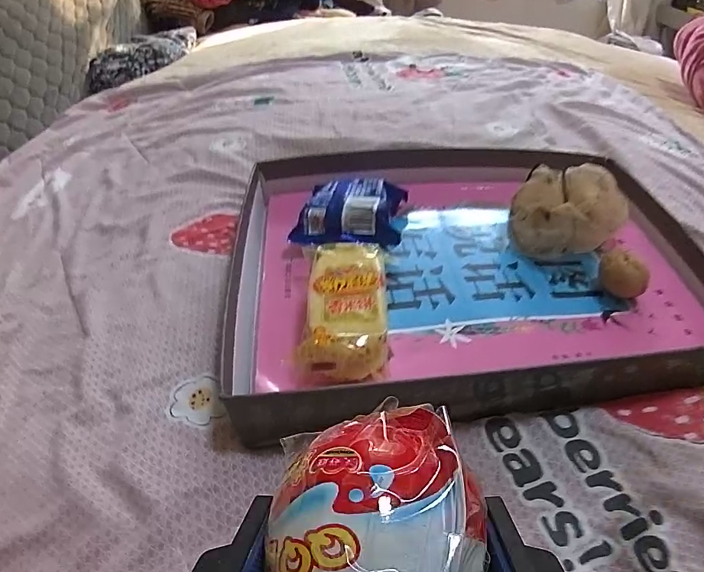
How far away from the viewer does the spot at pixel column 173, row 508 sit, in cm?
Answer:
17.3cm
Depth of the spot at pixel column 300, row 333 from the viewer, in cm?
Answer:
25.2cm
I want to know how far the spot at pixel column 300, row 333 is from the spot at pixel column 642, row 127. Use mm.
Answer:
545mm
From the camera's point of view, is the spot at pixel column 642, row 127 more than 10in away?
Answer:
yep
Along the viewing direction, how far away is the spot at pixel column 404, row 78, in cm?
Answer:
62.1cm
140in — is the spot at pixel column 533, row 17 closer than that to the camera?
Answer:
yep
